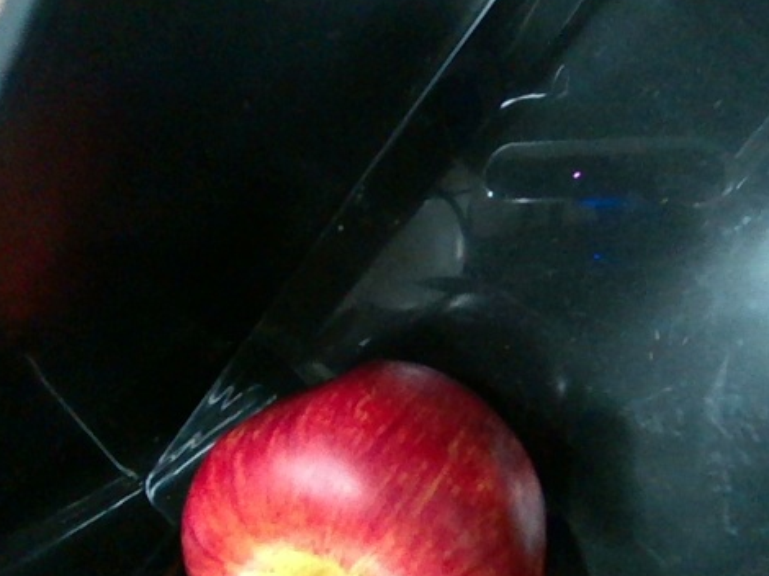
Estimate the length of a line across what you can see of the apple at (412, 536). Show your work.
True span: about 6.9 cm
Edge pixels: (182, 536), (544, 536)
Span in the image = 544 - 182 = 362 px
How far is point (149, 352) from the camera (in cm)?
13.7
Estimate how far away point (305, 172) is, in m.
0.13
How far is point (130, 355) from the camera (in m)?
0.13
